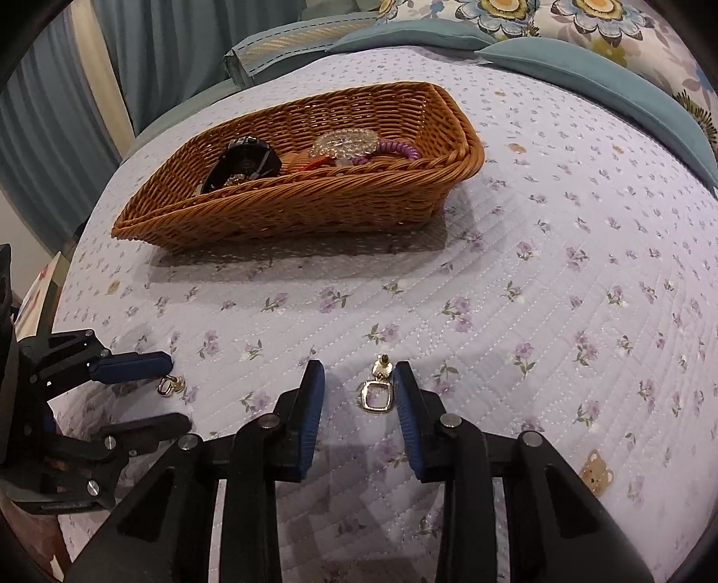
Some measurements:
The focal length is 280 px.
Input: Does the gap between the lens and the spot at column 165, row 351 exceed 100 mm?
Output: Yes.
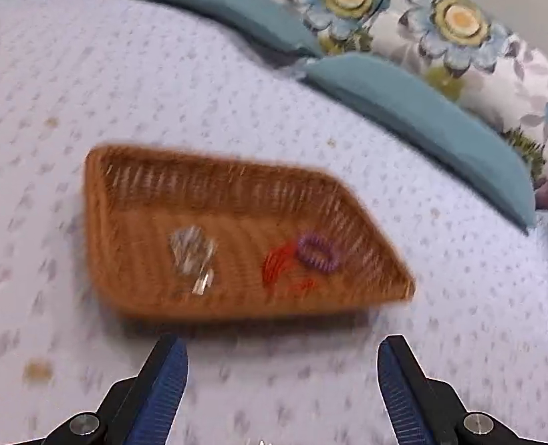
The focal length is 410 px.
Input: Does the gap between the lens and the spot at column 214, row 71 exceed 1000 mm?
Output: No.
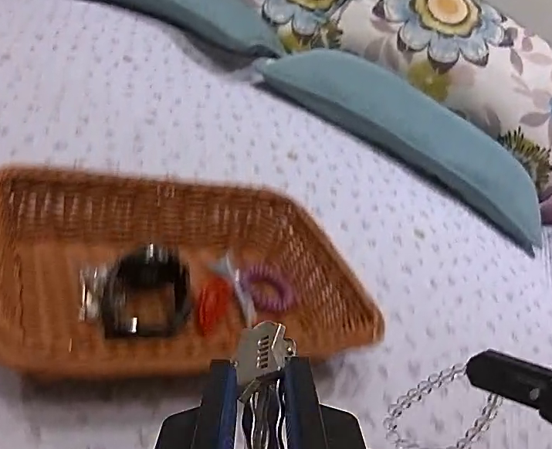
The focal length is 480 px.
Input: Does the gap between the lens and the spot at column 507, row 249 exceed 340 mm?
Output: Yes.
